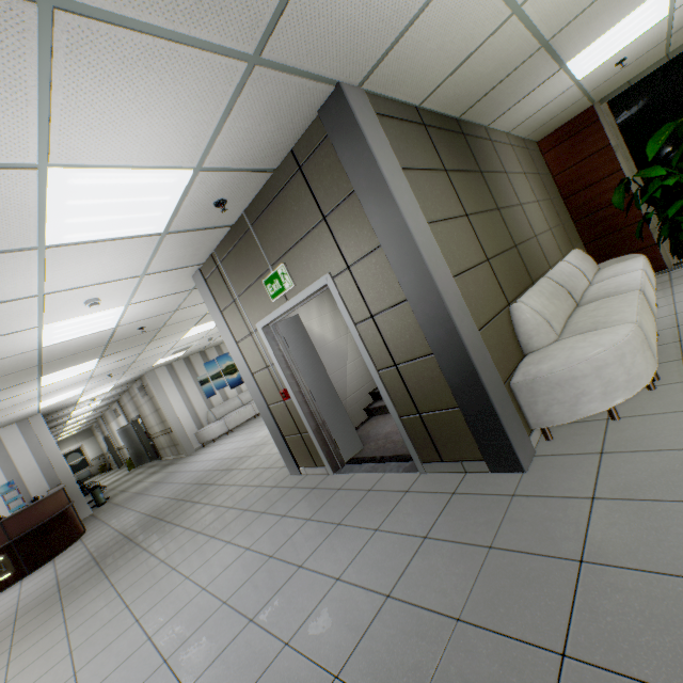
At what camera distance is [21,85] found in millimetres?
1585

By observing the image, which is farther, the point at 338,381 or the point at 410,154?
the point at 338,381

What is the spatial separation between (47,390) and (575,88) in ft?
37.1

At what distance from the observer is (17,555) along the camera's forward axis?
6617 mm

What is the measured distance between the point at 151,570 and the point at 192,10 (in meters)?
5.34

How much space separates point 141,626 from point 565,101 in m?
8.57

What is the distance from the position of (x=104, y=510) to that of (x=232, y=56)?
11.6m

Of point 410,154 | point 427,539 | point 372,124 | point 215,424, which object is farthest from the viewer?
point 215,424

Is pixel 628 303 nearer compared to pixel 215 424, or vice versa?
pixel 628 303

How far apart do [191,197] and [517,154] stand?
5214 mm

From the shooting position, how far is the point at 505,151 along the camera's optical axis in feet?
16.9

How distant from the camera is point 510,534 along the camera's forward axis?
2152 millimetres

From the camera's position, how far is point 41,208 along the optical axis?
2383 mm

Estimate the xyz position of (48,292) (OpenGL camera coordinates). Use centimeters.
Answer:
(-304, 50, -354)

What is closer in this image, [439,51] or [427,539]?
[427,539]

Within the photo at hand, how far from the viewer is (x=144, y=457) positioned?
15914mm

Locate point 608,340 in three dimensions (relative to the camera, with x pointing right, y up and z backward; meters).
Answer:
(2.14, 0.00, -2.73)

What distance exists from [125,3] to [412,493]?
3.64 metres

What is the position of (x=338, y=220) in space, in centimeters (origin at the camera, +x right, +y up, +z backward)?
(-2, 107, -302)

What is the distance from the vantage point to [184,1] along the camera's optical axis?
157 cm

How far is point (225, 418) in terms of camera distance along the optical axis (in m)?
12.5

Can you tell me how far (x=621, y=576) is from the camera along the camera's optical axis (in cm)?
161

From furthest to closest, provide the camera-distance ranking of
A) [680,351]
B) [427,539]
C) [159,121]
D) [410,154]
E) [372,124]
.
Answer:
1. [680,351]
2. [410,154]
3. [372,124]
4. [427,539]
5. [159,121]
